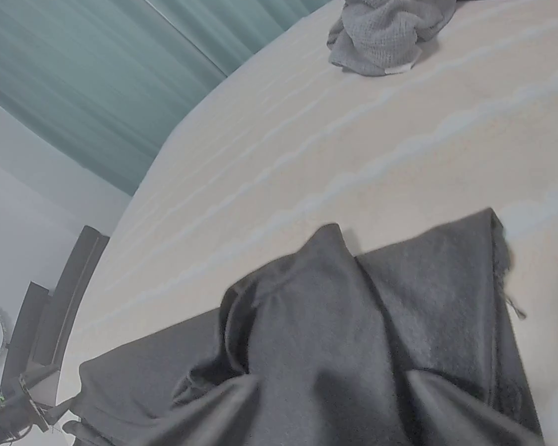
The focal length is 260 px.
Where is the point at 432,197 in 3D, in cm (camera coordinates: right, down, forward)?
(7.9, -1.5, 11.8)

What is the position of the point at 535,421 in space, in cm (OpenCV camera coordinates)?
(8.0, 6.4, 4.1)

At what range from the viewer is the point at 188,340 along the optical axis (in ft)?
0.652

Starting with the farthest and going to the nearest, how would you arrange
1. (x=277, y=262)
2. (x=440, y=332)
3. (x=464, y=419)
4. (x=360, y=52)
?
(x=360, y=52) > (x=277, y=262) > (x=440, y=332) > (x=464, y=419)

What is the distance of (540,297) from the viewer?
0.062 meters

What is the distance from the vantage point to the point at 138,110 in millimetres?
1711

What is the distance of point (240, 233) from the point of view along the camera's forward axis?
0.760 ft

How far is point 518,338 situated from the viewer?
2.40 inches

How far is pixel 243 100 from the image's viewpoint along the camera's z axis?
54.4 cm

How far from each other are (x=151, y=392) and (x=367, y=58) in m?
0.372

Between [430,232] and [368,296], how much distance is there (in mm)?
42

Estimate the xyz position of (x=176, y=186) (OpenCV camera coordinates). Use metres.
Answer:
(-0.204, -0.073, 0.506)

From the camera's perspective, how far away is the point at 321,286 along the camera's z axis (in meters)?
0.128

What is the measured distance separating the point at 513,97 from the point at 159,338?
350mm

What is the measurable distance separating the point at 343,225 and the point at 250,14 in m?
1.495

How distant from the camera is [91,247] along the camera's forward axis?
2088mm

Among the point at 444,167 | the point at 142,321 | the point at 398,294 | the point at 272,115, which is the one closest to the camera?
the point at 398,294

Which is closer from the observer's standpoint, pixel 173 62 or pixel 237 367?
pixel 237 367

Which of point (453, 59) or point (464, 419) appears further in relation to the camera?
point (453, 59)

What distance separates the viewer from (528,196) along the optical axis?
8.1 cm

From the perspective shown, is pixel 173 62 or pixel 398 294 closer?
pixel 398 294

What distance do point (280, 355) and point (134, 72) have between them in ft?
6.436

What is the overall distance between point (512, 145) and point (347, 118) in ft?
0.461
